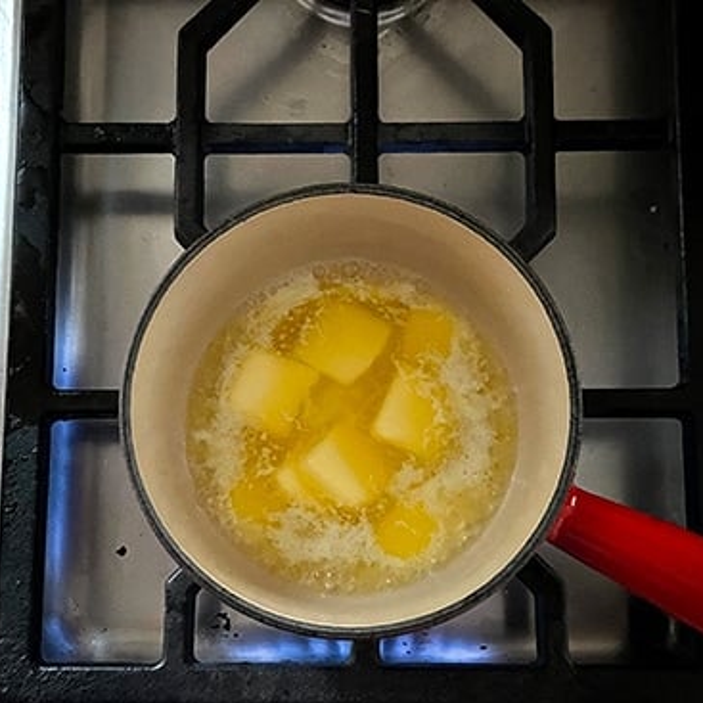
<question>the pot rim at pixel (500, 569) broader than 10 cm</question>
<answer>Yes</answer>
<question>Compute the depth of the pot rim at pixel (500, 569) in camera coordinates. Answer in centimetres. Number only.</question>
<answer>78.5</answer>
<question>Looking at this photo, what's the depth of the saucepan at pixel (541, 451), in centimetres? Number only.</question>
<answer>81.3</answer>
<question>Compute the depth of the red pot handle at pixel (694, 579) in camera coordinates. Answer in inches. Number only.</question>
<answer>30.8</answer>
